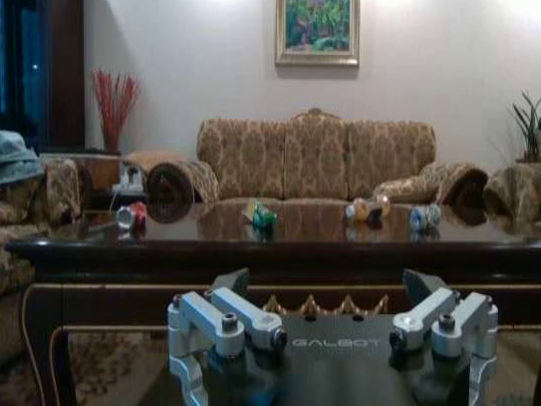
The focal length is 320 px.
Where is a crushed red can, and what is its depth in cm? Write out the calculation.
Pixel: (131, 216)
Endpoints: (116, 215), (145, 215)
Size in the image = 145 − 116 = 29 px
Physical size ≈ 9.0 cm
Distance from the camera = focal length × physical size / size in the image = 320 × 9.0 / 29 = 99.3 cm
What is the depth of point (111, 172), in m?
2.408
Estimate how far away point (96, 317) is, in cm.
94.8
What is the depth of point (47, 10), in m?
2.600
